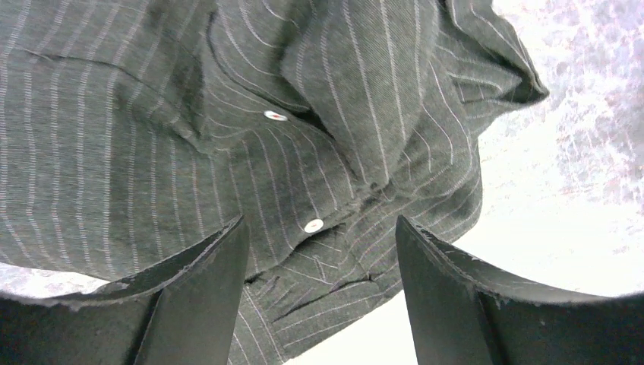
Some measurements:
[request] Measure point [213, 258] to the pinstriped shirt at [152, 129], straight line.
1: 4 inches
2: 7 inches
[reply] 1: 4 inches
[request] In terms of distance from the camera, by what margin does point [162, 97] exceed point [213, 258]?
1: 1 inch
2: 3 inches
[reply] 2: 3 inches
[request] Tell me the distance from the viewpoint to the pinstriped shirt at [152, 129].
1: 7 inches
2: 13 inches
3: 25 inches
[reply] 1: 7 inches
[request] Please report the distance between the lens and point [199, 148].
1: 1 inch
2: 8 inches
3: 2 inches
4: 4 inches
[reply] 2: 8 inches
